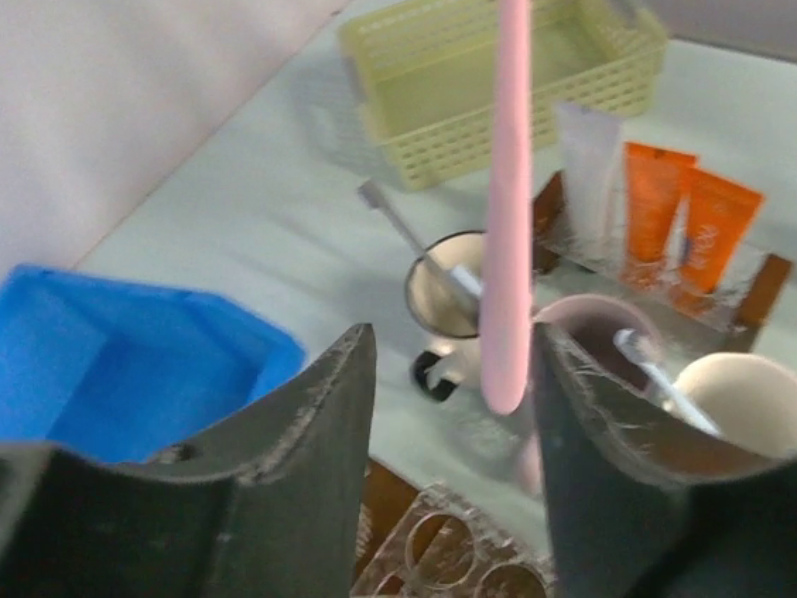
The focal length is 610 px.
distance from fingertips to the handle at [426, 361] = 27.2 cm
axial distance tip to the orange tube at [721, 202] = 18.6 cm
the orange tube at [721, 202] left-right relation to gripper = right
